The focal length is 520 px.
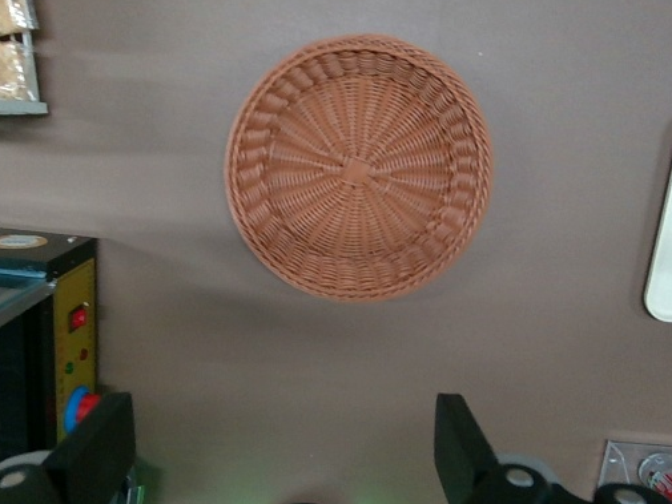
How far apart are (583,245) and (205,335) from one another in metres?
0.491

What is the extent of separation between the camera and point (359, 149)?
0.598 m

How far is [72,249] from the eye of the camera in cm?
57.6

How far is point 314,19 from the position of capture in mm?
574

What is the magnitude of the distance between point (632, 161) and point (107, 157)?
630 mm

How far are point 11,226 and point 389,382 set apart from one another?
0.521 meters

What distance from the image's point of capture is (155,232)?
63.7 cm

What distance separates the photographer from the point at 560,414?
0.700 meters

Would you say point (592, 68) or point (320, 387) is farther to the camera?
point (320, 387)

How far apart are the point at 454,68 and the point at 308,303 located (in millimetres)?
334

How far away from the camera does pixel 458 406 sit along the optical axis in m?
0.138

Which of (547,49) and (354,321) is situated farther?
(354,321)

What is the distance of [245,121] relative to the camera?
1.815ft

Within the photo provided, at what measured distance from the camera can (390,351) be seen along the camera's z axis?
67.7cm

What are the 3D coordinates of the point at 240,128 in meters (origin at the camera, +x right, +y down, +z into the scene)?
(-0.104, -0.134, 0.553)

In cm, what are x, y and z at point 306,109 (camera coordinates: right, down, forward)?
(-3.4, -16.4, 58.7)

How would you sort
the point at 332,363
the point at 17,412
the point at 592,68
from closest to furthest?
1. the point at 17,412
2. the point at 592,68
3. the point at 332,363

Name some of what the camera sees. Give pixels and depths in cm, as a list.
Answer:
- basket [359,165]: 60.4 cm
